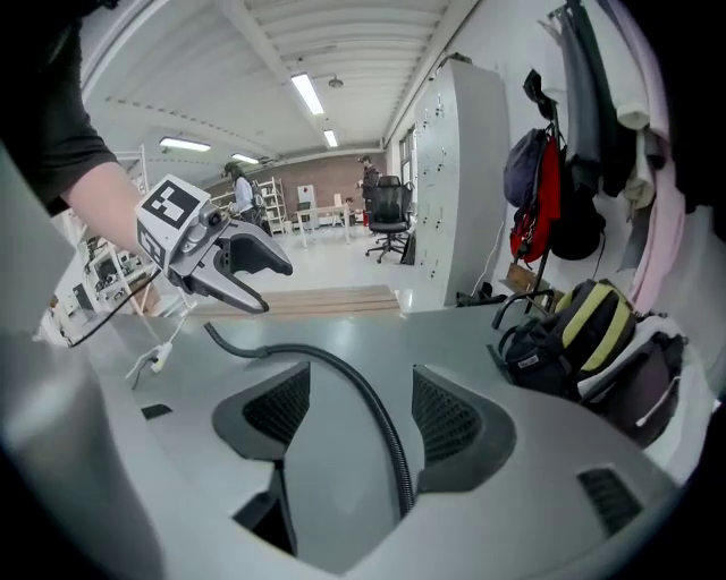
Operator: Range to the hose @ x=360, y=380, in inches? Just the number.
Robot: 20.9
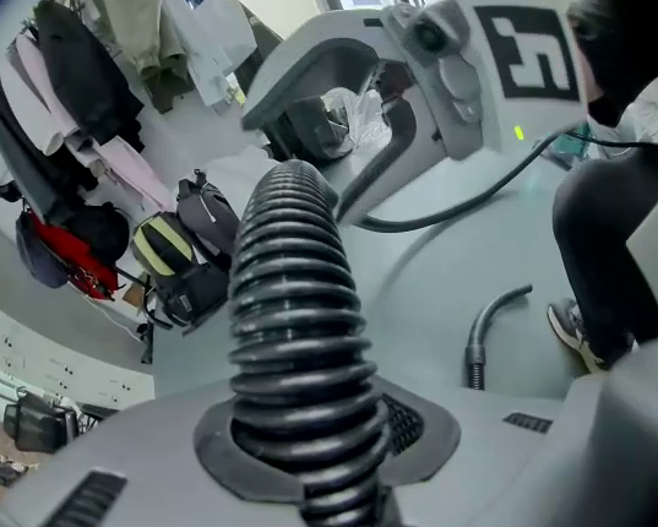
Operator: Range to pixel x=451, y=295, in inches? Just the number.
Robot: 18.5
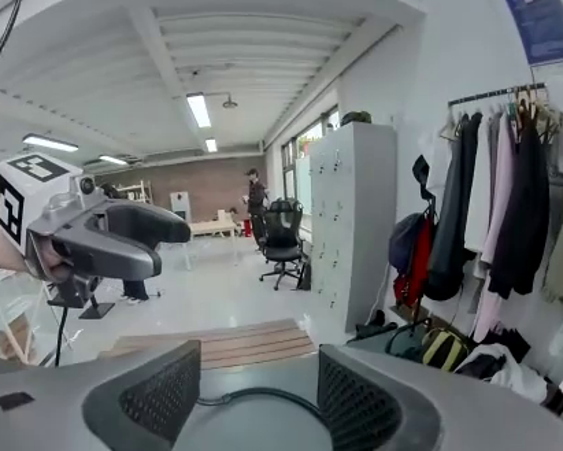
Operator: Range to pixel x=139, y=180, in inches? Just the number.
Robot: 190.7
